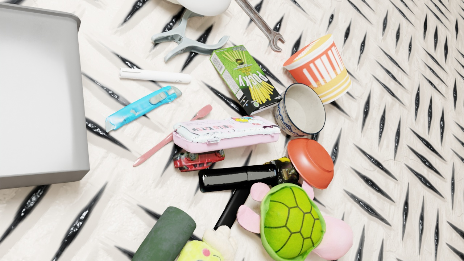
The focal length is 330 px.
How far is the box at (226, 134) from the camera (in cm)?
59.1
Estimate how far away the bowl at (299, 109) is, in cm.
71.6
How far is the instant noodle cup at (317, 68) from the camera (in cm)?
76.3
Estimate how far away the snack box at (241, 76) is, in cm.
67.1
